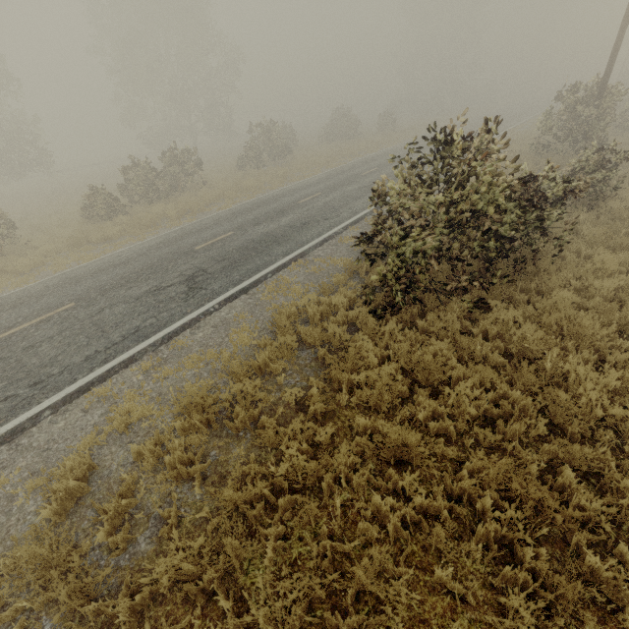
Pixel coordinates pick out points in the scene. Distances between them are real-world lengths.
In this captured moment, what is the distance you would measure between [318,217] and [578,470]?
1108 centimetres

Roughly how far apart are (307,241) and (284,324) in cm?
524

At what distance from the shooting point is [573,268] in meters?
7.50

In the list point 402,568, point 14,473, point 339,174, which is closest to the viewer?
point 402,568

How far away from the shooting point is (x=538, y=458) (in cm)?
420

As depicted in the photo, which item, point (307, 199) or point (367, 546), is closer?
point (367, 546)

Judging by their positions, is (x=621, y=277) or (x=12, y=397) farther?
(x=621, y=277)

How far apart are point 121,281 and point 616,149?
16102 mm

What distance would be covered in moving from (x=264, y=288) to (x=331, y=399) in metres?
4.29

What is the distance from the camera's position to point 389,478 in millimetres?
4172

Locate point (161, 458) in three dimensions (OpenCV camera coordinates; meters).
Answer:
(-2.30, 2.17, 4.73)

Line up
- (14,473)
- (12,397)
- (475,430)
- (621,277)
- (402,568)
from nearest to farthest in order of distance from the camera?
(402,568), (475,430), (14,473), (12,397), (621,277)

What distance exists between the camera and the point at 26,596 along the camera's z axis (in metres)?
3.50

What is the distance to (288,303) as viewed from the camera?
8.01m

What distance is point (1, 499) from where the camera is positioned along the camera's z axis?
4.48m

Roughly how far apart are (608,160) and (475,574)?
486 inches

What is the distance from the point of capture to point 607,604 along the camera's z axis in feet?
9.93

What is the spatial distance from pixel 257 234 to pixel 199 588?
10472mm

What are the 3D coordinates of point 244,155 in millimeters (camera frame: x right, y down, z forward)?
(-5635, -12728, 25219)
